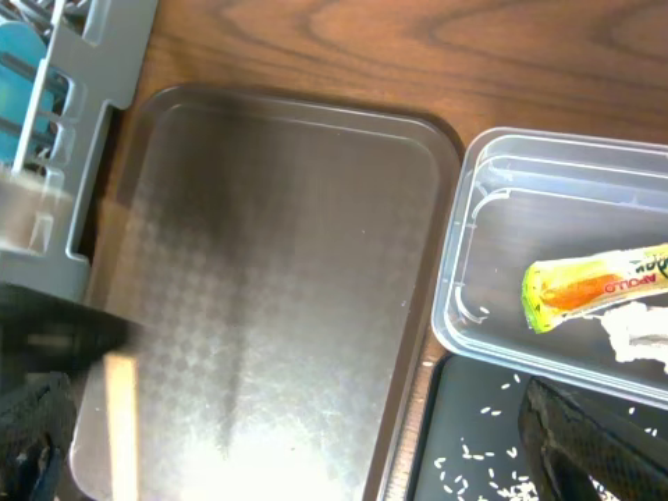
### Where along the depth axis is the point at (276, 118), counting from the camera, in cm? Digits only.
40.2

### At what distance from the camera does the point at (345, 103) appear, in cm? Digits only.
39.3

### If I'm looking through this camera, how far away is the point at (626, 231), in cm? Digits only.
34.6

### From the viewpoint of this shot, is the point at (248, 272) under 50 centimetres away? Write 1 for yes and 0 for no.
1

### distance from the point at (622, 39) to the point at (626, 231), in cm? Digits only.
14.7

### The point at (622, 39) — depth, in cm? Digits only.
36.1

